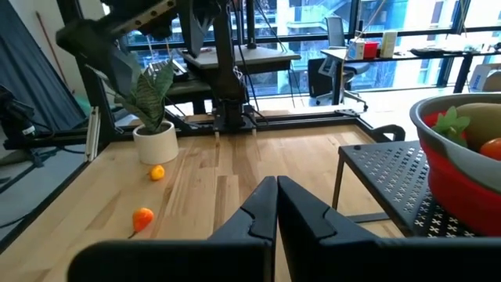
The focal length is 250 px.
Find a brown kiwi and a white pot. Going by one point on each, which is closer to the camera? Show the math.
Brown kiwi: at (482, 130), depth ~ 21.8 cm
White pot: at (157, 147), depth ~ 58.9 cm
Comparison: 21.8 < 58.9
Answer: brown kiwi
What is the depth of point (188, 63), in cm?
123.4
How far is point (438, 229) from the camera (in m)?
0.21
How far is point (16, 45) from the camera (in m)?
2.31
